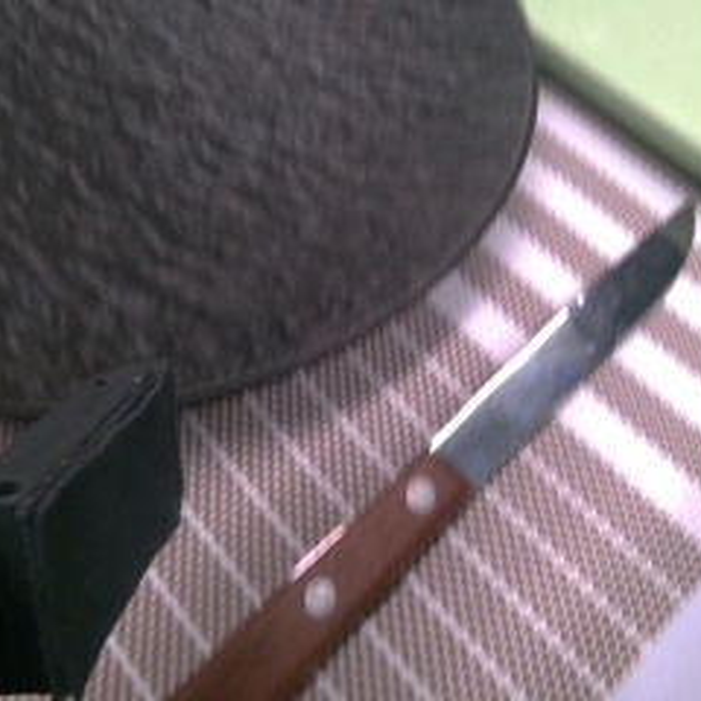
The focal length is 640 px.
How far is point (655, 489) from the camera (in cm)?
14.2
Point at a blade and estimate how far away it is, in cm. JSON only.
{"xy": [512, 404], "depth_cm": 15.0}
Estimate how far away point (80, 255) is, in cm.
15.1
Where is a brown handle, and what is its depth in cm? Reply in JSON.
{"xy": [284, 641], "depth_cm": 12.5}
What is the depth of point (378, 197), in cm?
15.9
